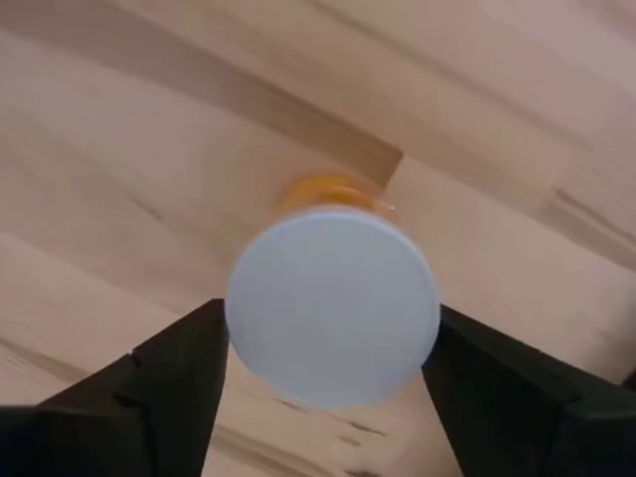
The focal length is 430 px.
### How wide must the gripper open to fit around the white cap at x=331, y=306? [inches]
1.7

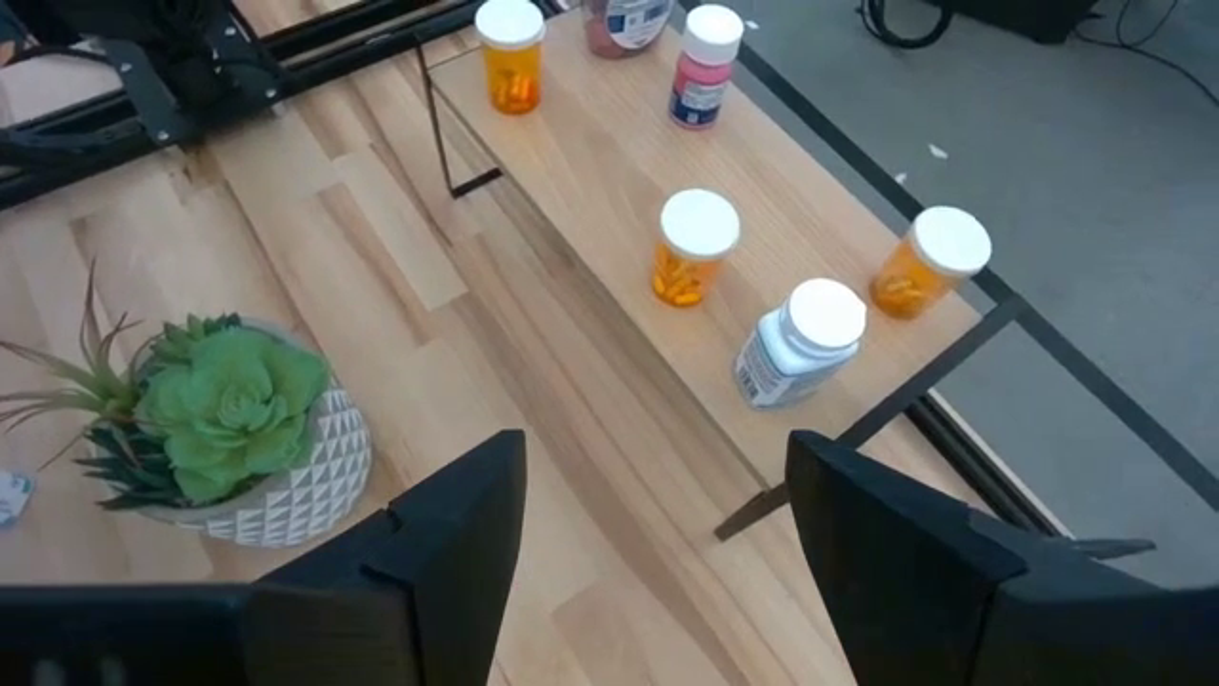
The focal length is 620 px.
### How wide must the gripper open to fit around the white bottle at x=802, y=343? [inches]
1.7

